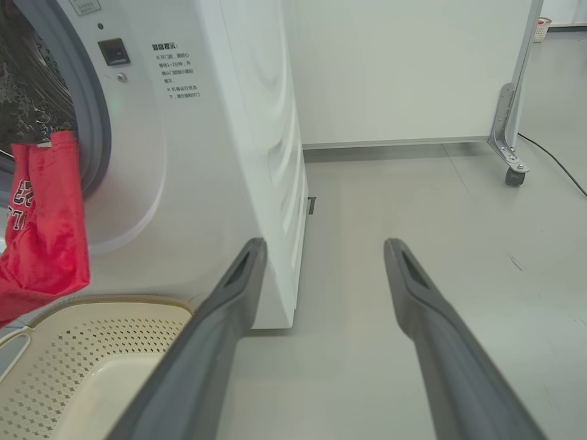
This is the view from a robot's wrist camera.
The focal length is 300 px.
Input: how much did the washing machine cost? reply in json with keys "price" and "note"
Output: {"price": null, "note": "can't tell the price from the photo"}
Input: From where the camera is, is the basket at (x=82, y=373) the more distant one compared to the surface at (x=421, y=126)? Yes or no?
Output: No
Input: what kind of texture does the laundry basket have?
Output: its sides are perforated with lots of small holes.
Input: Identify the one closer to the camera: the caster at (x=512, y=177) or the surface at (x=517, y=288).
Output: surface at (x=517, y=288)
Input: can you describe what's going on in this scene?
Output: a white front-loading washing machine stands on the left with a red piece of clothing hanging out of its opening, above a cream plastic basket. two grey gripper fingers reach in from the bottom over a pale grey floor. behind them is a white panel on a metal stand with a wheel, and a black cable runs along the floor at the right.
